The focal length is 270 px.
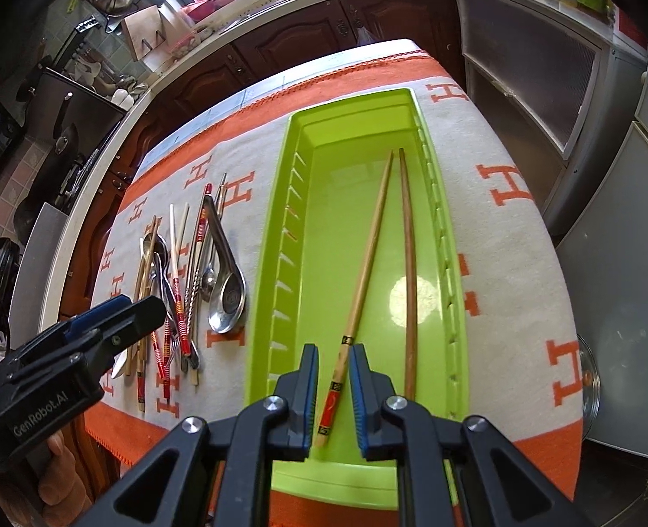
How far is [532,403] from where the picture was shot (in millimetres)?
108

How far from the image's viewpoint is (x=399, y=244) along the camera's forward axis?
0.184 m

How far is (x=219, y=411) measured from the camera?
0.184 m

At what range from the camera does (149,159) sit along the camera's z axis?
510mm

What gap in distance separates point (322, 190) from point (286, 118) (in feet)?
0.525

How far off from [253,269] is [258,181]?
4.18 inches

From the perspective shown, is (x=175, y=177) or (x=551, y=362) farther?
(x=175, y=177)

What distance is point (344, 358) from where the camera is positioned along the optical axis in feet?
0.533

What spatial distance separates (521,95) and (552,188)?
0.254m

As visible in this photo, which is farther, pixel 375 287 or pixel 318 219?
pixel 318 219

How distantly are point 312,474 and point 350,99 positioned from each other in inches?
11.58

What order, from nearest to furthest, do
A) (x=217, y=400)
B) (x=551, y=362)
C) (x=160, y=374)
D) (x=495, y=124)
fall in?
(x=551, y=362) < (x=217, y=400) < (x=160, y=374) < (x=495, y=124)

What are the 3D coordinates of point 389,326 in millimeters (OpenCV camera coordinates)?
(42, 41, 164)

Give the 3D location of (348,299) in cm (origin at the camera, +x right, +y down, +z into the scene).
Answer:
(1.7, 2.5, 18.2)

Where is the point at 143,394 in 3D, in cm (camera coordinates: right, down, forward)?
(-21.0, 14.5, 22.4)

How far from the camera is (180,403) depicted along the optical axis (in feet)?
0.660

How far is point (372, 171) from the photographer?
221mm

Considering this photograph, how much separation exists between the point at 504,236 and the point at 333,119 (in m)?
0.184

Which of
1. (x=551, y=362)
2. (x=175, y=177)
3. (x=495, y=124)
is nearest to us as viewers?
(x=551, y=362)

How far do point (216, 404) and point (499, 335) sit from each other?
221 millimetres

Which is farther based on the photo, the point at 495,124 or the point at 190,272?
the point at 495,124

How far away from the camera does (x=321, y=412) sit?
15.7 centimetres

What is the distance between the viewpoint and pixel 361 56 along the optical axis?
1.133ft
